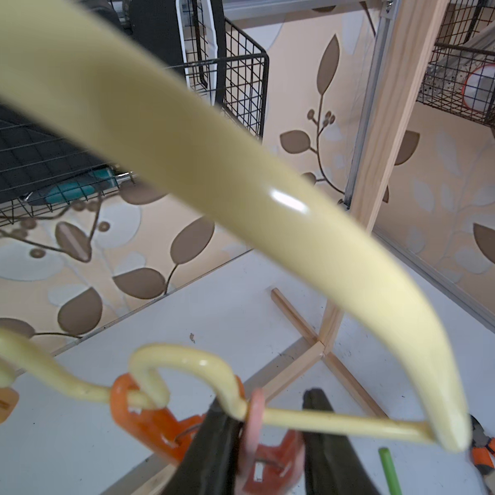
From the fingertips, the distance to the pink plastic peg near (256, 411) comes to 0.02 metres.
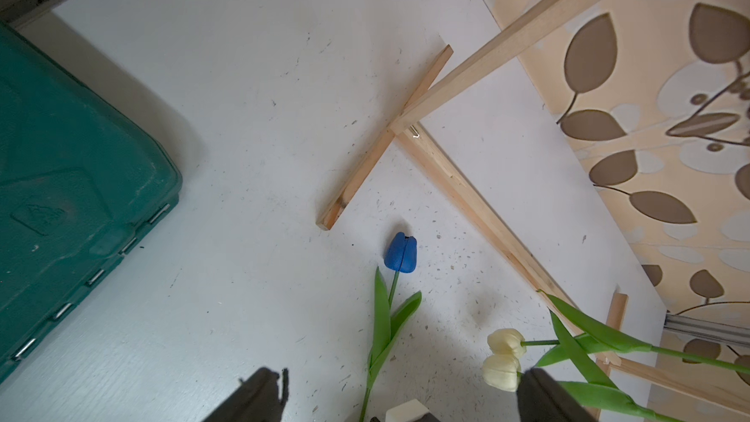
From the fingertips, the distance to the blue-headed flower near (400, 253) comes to 0.22 metres.
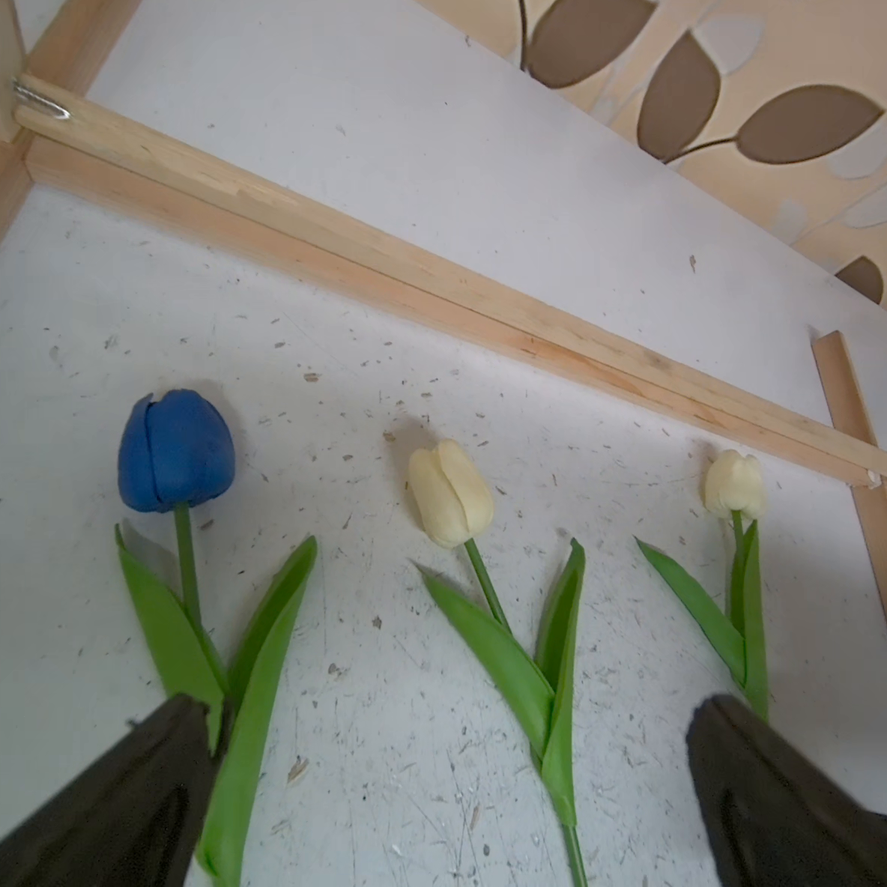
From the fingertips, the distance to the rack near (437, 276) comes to 0.19 metres.
